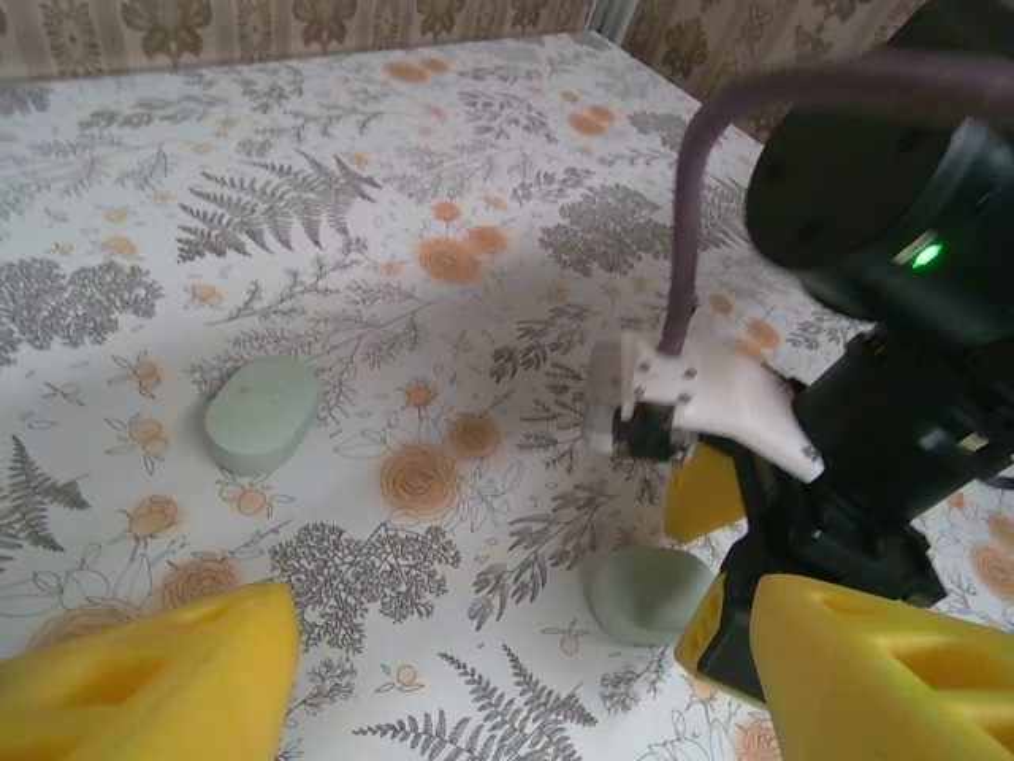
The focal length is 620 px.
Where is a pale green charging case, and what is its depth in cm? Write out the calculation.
Location: (262, 413)
Edge pixels: (223, 465), (299, 363)
Size in pixels = √((299 - 223)² + (465 - 363)²) = 127 px
True size ≈ 5.8 cm
Distance = focal length × true size / size in pixels = 620 × 5.8 / 127 = 28.3 cm
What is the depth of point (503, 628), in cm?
27.2
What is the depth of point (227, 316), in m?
0.339
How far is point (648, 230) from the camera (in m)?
0.518
